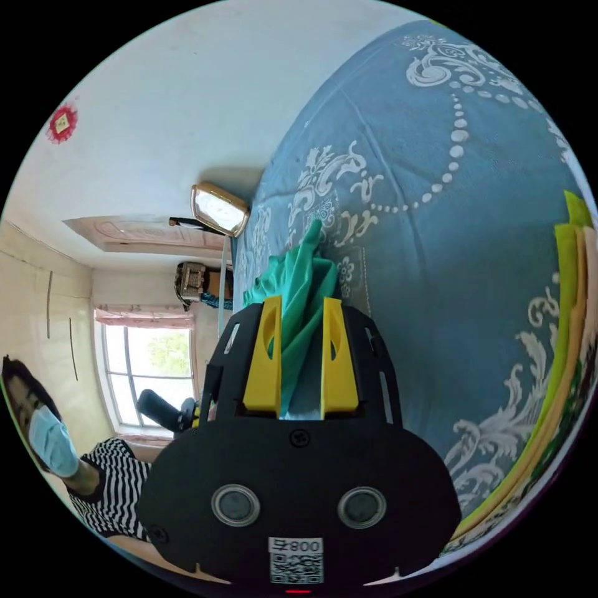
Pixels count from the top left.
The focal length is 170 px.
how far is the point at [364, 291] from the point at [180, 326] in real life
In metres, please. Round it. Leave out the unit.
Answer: 3.4
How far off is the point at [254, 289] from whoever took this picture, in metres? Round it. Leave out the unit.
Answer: 0.6
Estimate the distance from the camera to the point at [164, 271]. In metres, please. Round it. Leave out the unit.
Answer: 2.6
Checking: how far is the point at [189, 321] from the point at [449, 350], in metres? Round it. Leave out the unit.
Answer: 3.4
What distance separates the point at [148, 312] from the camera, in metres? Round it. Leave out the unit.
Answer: 2.4
